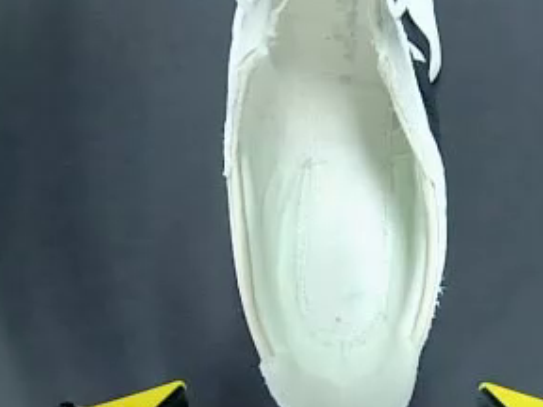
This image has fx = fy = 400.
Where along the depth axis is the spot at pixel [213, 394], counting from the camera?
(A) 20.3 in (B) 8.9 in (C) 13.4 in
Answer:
(B) 8.9 in
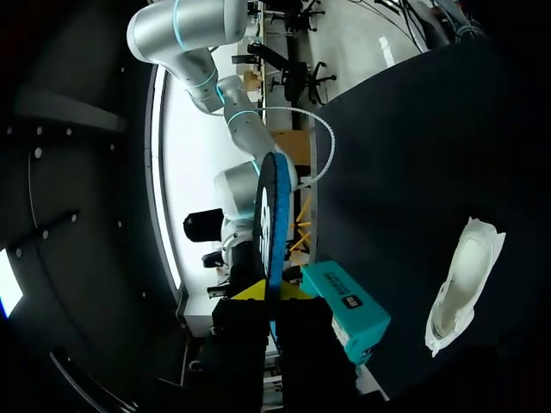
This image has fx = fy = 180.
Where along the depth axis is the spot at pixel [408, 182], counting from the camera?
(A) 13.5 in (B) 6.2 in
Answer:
(A) 13.5 in
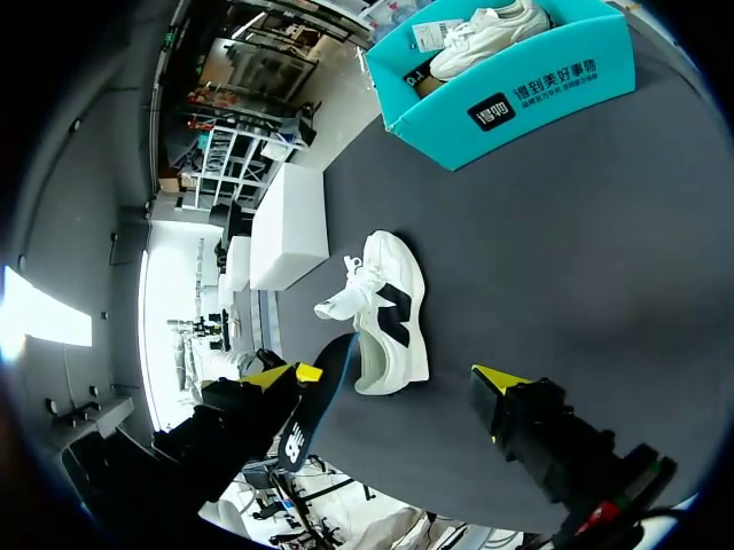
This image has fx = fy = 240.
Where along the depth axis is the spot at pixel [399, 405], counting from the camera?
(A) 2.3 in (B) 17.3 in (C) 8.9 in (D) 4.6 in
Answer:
(B) 17.3 in
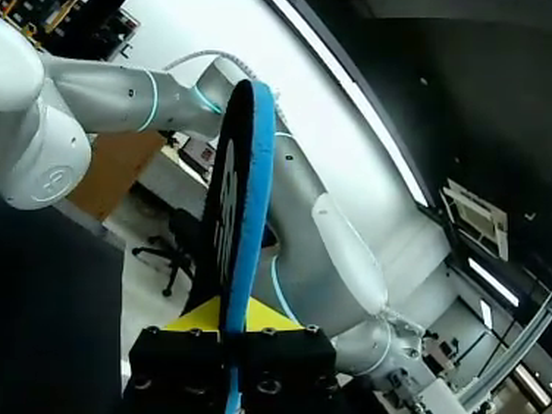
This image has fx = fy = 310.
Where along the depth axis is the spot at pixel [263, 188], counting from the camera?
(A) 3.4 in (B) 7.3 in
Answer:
(A) 3.4 in
